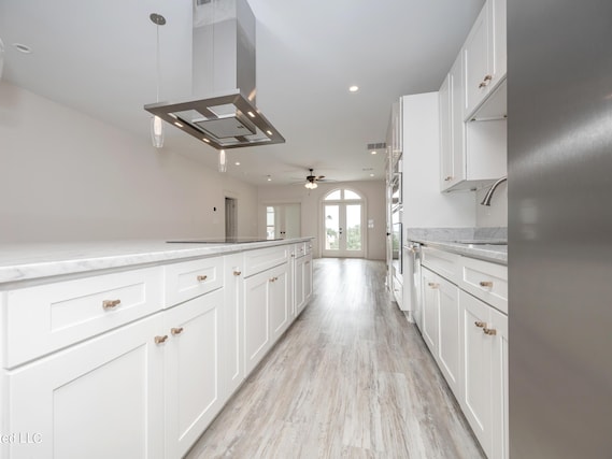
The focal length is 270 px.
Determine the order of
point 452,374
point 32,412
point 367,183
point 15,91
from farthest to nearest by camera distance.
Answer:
point 367,183 > point 15,91 > point 452,374 > point 32,412

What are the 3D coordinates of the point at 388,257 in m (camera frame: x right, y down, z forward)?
(1.18, 0.40, 3.91)

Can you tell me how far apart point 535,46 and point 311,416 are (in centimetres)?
159

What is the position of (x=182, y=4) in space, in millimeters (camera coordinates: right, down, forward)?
(-885, -1595, 1838)

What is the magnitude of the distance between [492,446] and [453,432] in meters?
0.31

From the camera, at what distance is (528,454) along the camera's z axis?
518 mm

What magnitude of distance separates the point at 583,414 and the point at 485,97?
68.9 inches

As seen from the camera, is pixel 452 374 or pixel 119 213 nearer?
pixel 452 374

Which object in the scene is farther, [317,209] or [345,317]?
[317,209]

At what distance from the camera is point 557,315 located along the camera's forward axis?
0.43 meters

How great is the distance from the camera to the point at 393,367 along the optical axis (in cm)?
186

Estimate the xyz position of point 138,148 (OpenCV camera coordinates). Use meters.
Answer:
(-2.97, -1.42, 4.51)

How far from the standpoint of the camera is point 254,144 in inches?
97.6

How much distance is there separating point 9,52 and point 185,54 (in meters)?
1.62

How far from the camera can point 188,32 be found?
2.11 m

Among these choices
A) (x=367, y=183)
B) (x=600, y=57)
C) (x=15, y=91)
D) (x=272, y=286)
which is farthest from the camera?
(x=367, y=183)

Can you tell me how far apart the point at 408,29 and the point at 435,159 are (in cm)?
112

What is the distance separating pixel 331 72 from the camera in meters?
2.77

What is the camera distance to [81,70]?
104 inches

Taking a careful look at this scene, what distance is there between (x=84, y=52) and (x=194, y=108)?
1.61 m

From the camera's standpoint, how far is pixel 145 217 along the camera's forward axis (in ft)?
15.3

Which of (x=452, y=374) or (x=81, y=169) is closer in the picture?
(x=452, y=374)

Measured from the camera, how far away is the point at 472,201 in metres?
2.55
